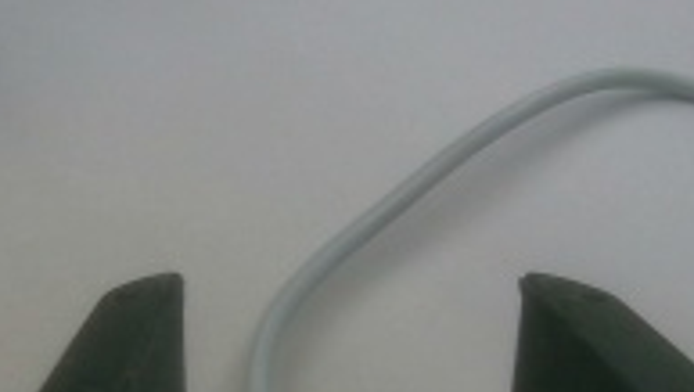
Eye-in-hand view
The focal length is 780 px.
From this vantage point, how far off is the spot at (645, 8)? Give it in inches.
Looks like 13.1 in.
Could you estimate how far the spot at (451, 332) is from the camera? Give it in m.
Approximately 0.217 m.
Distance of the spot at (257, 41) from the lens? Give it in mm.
320 mm.
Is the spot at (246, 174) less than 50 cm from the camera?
yes
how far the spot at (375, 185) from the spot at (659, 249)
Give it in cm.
8.8 cm or so.
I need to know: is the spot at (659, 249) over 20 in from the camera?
no
